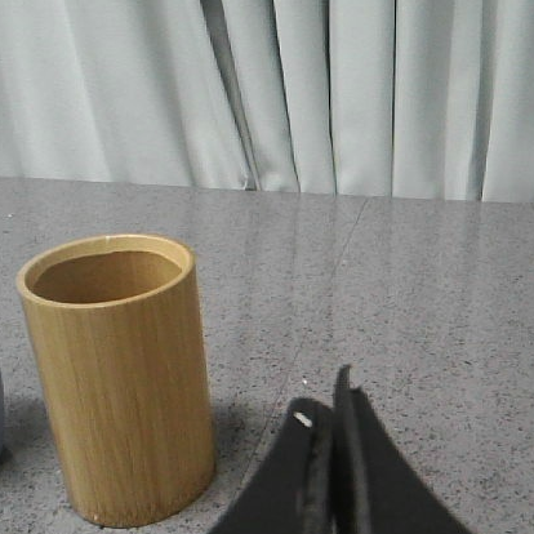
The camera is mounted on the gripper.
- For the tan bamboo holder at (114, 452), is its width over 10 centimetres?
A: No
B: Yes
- A
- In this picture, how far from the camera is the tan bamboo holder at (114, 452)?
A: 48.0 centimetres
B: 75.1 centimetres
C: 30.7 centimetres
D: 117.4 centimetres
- C
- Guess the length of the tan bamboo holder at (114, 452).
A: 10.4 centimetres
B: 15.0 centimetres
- B
